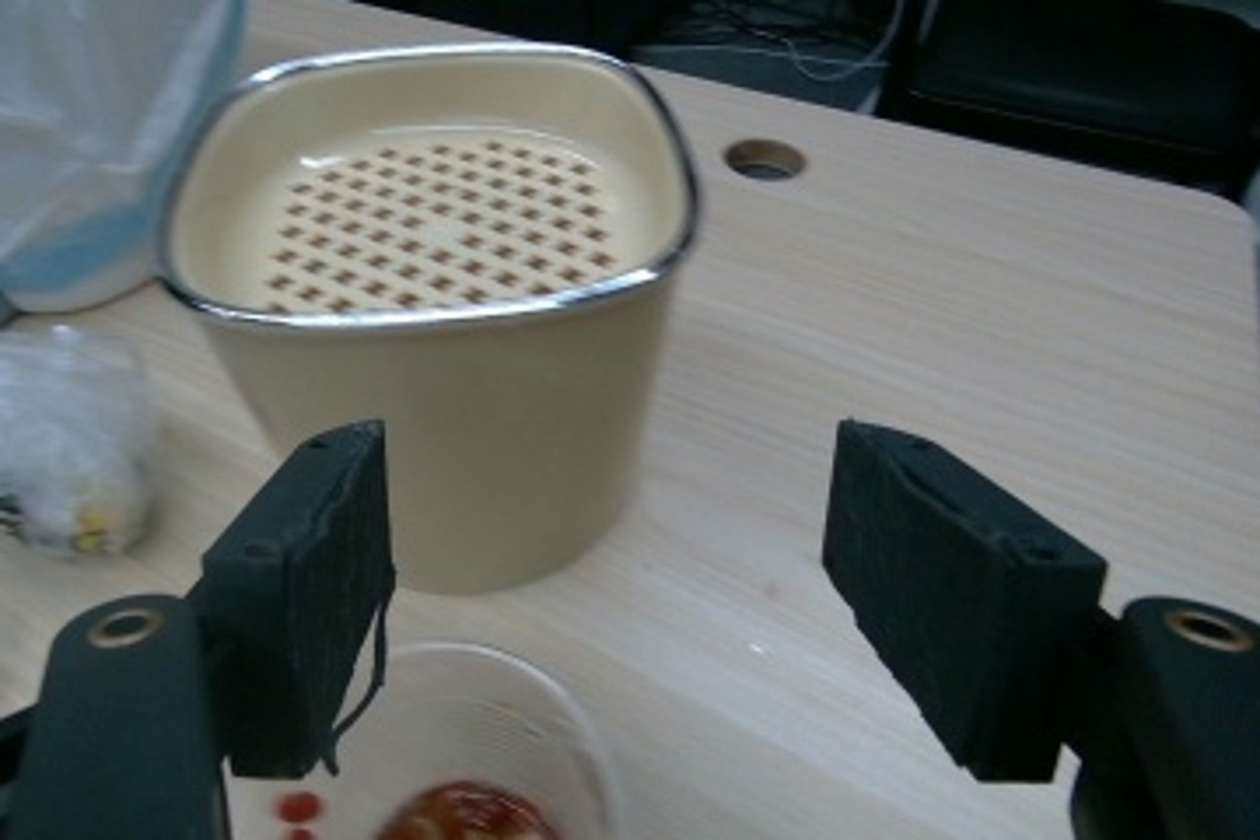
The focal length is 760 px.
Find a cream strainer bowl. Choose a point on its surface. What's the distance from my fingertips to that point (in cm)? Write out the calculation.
Where the fingertips would meet: at (601, 463), depth ≈ 11.2 cm
Cream strainer bowl: at (432, 218), depth ≈ 23.7 cm
Ahead = object depth - fingertip depth = 23.7 - 11.2 = 12.5 cm
Right of the fingertips ≈ -4.3 cm
Down from the fingertips ≈ -6.9 cm
Straight-line distance = √(ahead² + right² + down²) = √(12.5² + (-4.3)² + (-6.9)²) = 14.9 cm
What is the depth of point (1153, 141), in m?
0.91
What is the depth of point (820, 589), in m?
0.26
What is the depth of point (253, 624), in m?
0.07
